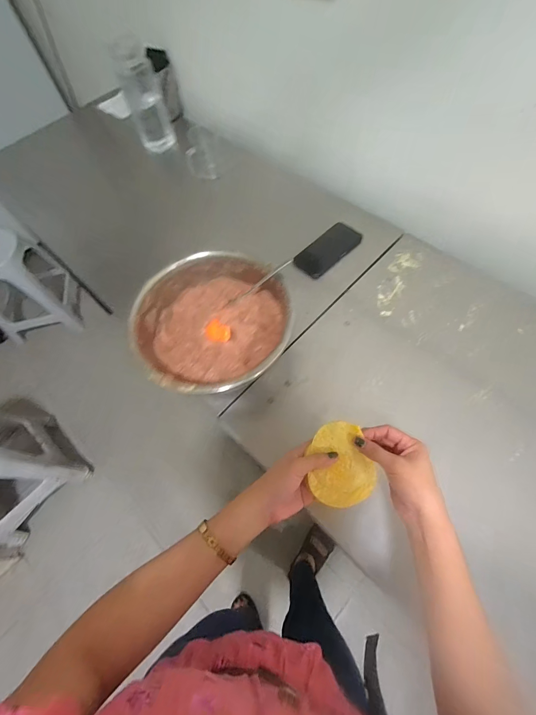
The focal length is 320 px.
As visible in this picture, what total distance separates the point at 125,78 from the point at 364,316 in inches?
35.44

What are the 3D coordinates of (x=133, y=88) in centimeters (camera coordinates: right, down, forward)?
(-36.7, -73.4, 86.2)

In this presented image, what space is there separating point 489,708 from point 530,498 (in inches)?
12.49

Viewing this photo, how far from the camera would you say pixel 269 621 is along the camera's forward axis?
104.0 cm

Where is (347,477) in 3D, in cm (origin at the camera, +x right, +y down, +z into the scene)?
(9.9, 14.9, 39.1)

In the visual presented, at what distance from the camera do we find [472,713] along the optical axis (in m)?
0.266

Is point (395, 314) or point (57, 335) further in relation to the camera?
point (57, 335)

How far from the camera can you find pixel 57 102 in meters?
1.896

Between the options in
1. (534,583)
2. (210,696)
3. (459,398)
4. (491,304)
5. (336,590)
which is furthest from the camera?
(336,590)

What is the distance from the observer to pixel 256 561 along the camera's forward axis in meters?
1.142

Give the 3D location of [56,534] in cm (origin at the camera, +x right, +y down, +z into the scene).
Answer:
(-84.1, 70.4, 125.5)

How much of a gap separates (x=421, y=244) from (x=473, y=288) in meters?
0.151

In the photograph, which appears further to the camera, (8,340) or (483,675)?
(8,340)

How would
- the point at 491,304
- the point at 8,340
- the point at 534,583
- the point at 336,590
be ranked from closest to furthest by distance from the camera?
the point at 534,583, the point at 491,304, the point at 336,590, the point at 8,340

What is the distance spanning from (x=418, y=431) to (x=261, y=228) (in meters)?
0.756

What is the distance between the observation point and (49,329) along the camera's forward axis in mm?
1639

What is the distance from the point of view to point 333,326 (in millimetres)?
636

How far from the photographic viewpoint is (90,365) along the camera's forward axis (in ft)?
5.920

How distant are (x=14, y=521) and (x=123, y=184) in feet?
5.228

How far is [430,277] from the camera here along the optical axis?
674 mm

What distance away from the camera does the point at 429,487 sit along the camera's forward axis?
0.345 m

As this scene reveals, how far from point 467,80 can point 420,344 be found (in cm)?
56.9

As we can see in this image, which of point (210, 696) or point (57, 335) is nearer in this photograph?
point (210, 696)
